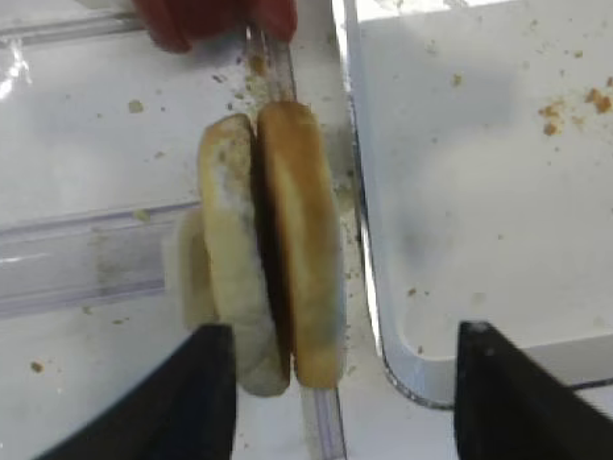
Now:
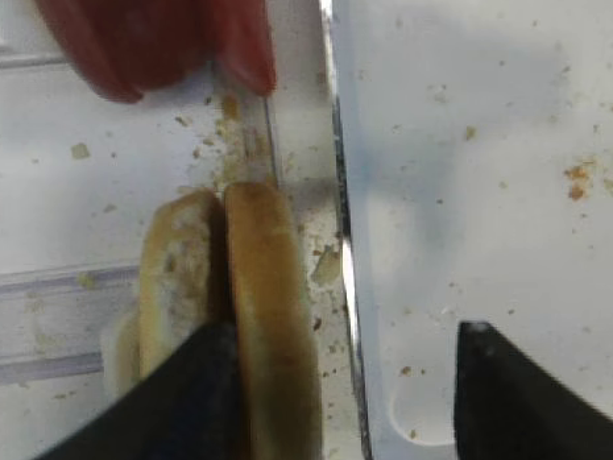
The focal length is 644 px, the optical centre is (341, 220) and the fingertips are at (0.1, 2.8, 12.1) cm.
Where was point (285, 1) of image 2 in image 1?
out of view
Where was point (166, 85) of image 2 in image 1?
[210, 35]
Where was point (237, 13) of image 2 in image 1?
out of view
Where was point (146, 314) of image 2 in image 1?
[206, 190]
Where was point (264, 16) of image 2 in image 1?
out of view
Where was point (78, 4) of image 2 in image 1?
out of view
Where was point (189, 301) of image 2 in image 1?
[237, 181]
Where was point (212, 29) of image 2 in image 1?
out of view
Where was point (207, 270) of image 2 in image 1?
[249, 163]
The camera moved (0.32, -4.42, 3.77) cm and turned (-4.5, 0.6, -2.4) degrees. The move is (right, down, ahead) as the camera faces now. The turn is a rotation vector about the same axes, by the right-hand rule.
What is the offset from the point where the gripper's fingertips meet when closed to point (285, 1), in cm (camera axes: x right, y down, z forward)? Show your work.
Same point in image 1: out of view, so can't triangulate
Depth ≈ 20.1 cm
Right of the camera = (x - centre x) · depth / focal length = (285 - 341) · 20.1 / 644 = -1.7 cm
Down from the camera = (y - centre y) · depth / focal length = (1 - 220) · 20.1 / 644 = -6.8 cm
Offset = (right, down, depth) - fingertips = (-1.7, -6.8, 20.1) - (0.1, 2.8, 12.1) = (-1.8, -9.6, 8.0) cm
If I closed now, would that point be between the fingertips? no
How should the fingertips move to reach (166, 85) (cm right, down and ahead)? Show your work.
Same point in image 1: (210, 35)
Lens distortion: small
Without the rotation = (210, 35) rotated by (4.5, -0.6, 2.4) degrees = (209, -27)
Disparity in y = -27 - 85 = -112 px
Pixels from centre = -27 - 220 = -247 px
Depth = (focal length · move down - pixels from centre · move ahead) / disparity = (644 · (-4.42) - (-247) · 3.77) / (-112) = (-2846.48 - (-931.19)) / (-112) = -1915.29 / (-112) = 17.1 cm
Right of the camera = (x - centre x) · depth / focal length = (166 - 341) · 17.1 / 644 = -4.6 cm
Down from the camera = (y - centre y) · depth / focal length = (85 - 220) · 17.1 / 644 = -3.6 cm
Offset = (right, down, depth) - fingertips = (-4.6, -3.6, 17.1) - (0.1, 2.8, 12.1) = (-4.7, -6.4, 5.0) cm
If I closed now, would that point be between the fingertips? no
